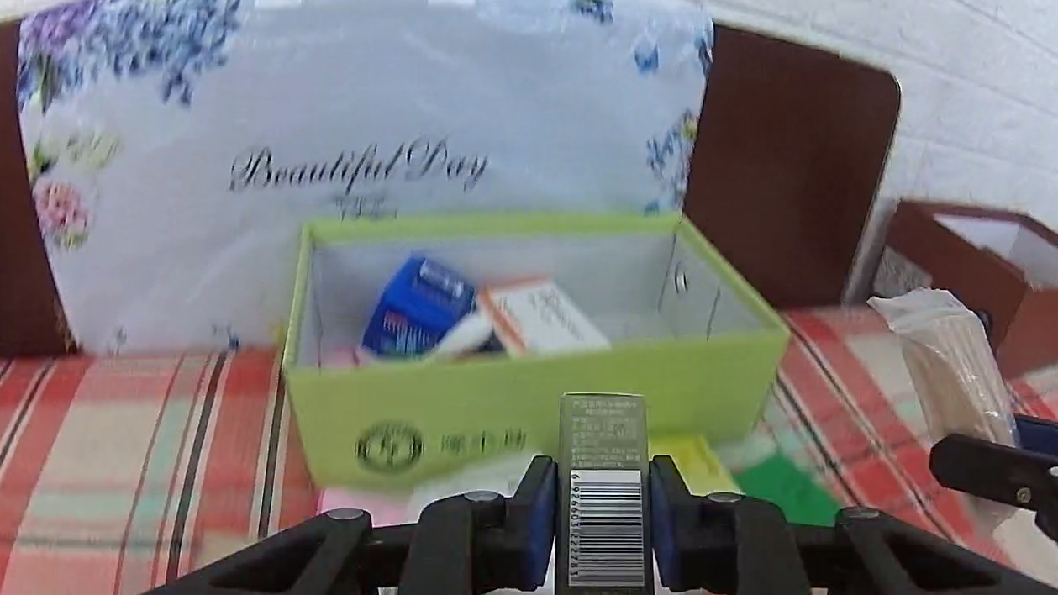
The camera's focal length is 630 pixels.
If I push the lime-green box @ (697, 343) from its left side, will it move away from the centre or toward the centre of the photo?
away from the centre

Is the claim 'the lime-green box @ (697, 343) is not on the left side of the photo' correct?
yes

